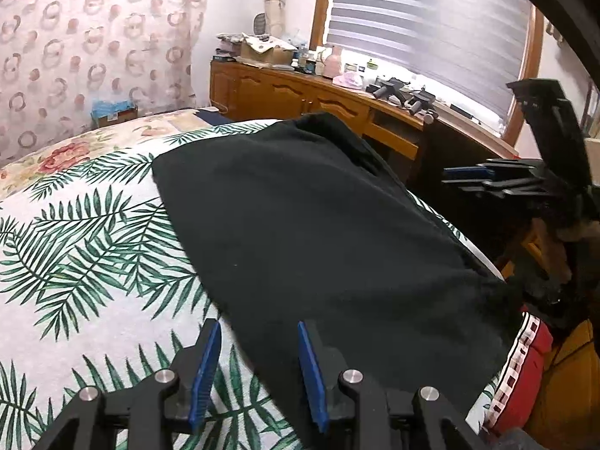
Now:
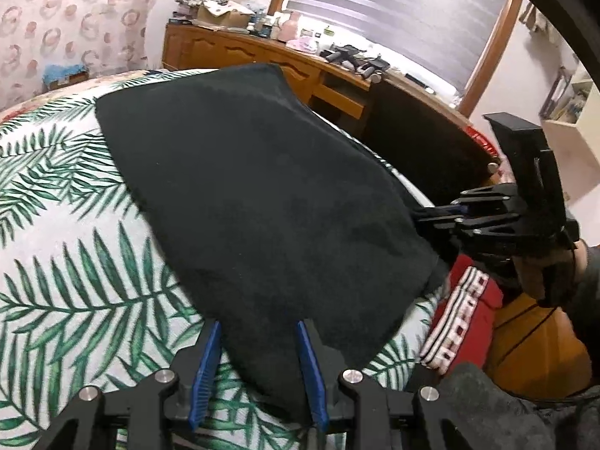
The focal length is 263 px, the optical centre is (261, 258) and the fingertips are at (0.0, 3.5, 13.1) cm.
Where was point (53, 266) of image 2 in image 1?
[129, 371]
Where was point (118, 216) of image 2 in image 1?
[197, 318]
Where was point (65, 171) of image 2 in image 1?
[129, 252]
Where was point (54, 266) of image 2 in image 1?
[131, 371]
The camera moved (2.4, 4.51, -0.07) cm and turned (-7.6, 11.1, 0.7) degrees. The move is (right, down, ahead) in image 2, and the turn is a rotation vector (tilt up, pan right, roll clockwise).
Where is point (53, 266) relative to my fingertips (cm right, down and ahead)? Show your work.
Same point in image 1: (129, 371)
Lens distortion: too large to triangulate
Estimated depth ~ 12.0 cm
Right of the camera ~ -12.4 cm
Down from the camera ~ 0.5 cm
From the fingertips = (right, down, depth) - fingertips = (-12.4, 0.5, 12.0) - (0.0, 3.5, 13.1) = (-12.4, -3.0, -1.1) cm
Between the fingers? no
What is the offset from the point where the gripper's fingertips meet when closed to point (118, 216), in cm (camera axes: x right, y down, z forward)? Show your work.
Same point in image 1: (197, 318)
Lens distortion: too large to triangulate
Estimated depth ~ 15.3 cm
Right of the camera ~ -9.4 cm
Down from the camera ~ -2.8 cm
From the fingertips = (right, down, depth) - fingertips = (-9.4, -2.8, 15.3) - (0.0, 3.5, 13.1) = (-9.4, -6.3, 2.2) cm
Between the fingers? no
